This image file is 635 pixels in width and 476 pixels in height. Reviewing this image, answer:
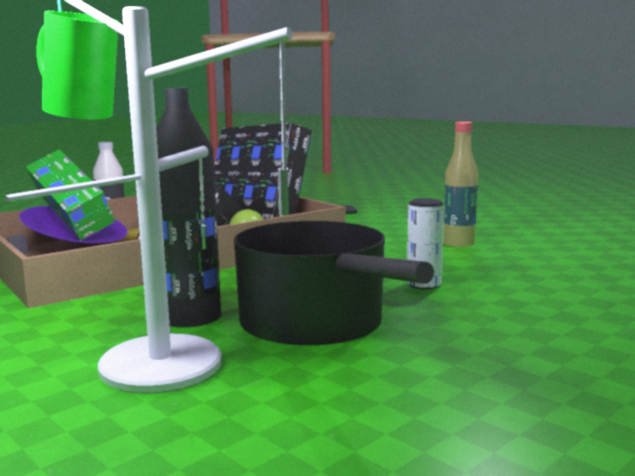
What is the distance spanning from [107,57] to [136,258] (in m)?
0.419

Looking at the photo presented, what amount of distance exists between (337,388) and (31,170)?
31.79 inches

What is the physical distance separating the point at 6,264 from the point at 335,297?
1.865 ft

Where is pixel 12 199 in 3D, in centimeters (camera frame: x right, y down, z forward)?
(-26.2, -3.3, 56.1)

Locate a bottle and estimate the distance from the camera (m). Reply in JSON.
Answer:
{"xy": [460, 190], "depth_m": 1.259}

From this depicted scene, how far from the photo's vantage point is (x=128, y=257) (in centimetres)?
103.9

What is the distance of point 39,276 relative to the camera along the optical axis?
37.79 inches

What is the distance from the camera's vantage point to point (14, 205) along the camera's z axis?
176.2 cm

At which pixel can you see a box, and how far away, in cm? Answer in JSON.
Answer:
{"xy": [259, 164], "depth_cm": 137.8}

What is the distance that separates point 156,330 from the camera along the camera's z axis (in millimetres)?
738

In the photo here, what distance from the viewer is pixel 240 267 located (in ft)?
2.785

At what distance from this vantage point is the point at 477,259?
1.196 meters

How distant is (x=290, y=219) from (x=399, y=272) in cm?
56.4

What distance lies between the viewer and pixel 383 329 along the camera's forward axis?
0.871m

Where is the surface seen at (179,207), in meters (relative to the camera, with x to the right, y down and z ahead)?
(-0.176, -0.038, 0.843)

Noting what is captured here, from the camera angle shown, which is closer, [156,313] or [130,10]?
[130,10]

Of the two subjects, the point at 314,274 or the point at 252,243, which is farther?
the point at 252,243

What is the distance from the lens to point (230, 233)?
114.5 cm

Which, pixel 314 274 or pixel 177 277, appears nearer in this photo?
pixel 314 274
